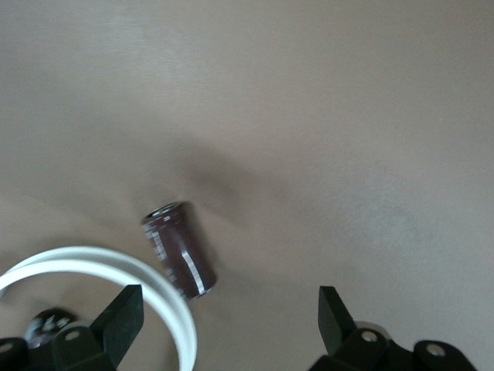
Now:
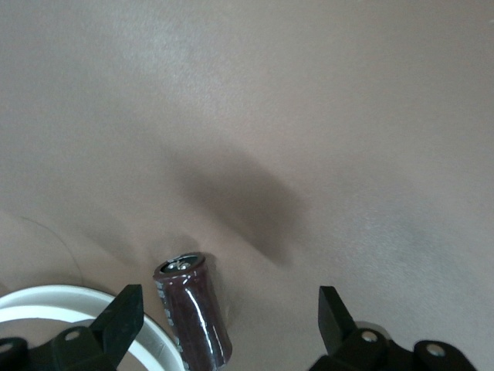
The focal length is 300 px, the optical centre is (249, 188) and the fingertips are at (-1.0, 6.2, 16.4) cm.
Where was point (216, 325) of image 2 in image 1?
[200, 259]
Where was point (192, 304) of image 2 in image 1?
[177, 240]
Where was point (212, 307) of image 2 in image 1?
[195, 243]
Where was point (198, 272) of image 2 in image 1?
[179, 213]
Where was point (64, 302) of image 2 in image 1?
[72, 257]
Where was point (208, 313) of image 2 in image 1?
[192, 249]
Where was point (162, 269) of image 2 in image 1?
[148, 216]
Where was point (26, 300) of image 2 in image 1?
[41, 259]
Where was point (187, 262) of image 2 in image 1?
[169, 207]
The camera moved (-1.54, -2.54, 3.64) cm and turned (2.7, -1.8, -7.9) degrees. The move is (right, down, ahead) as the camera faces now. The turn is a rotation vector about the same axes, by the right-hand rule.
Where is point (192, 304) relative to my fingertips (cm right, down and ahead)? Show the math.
Same point in image 1: (177, 240)
Lens distortion: small
Without the rotation = (177, 240) rotated by (-2.7, 1.8, 7.9) degrees = (179, 244)
Shift in y = 244 - 304 = -60 px
Pixels from centre = 244 - 188 = 56 px
Depth = (focal length · move down - pixels from centre · move ahead) / shift = (300 · (-2.54) - 56 · 3.64) / (-60) = (-762 - 203.84) / (-60) = -965.84 / (-60) = 16.1 cm
Right of the camera = (x - centre x) · depth / focal length = (192 - 249) · 16.1 / 300 = -3.1 cm
Down from the camera = (y - centre y) · depth / focal length = (304 - 188) · 16.1 / 300 = 6.2 cm
Offset = (right, down, depth) - fingertips = (-3.1, 6.2, 16.1) - (-1.0, 6.2, 16.4) = (-2.1, 0.0, -0.3) cm
Between the fingers? maybe
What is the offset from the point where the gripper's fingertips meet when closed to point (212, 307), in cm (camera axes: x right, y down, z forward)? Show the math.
Same point in image 1: (195, 243)
Lens distortion: small
Without the rotation = (195, 243) rotated by (-2.7, 1.8, 7.9) degrees = (196, 250)
Shift in y = 250 - 307 = -57 px
Pixels from centre = 250 - 188 = 62 px
Depth = (focal length · move down - pixels from centre · move ahead) / shift = (300 · (-2.54) - 62 · 3.64) / (-57) = (-762 - 225.68) / (-57) = -987.68 / (-57) = 17.3 cm
Right of the camera = (x - centre x) · depth / focal length = (212 - 249) · 17.3 / 300 = -2.1 cm
Down from the camera = (y - centre y) · depth / focal length = (307 - 188) · 17.3 / 300 = 6.9 cm
Offset = (right, down, depth) - fingertips = (-2.1, 6.9, 17.3) - (-1.0, 6.2, 16.4) = (-1.1, 0.7, 0.9) cm
Between the fingers? maybe
